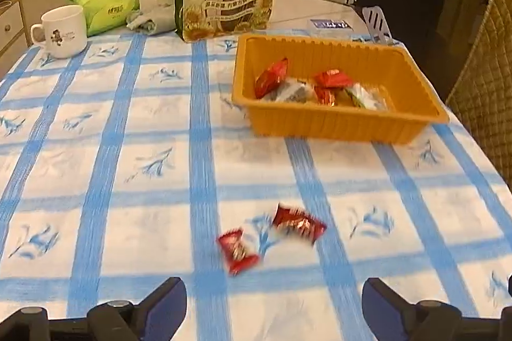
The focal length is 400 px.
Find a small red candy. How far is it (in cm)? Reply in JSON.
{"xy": [289, 219], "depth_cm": 39.3}
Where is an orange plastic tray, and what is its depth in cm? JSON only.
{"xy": [384, 68], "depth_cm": 62.0}
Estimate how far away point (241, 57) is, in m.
0.530
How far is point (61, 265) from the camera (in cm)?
34.0
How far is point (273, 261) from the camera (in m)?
0.371
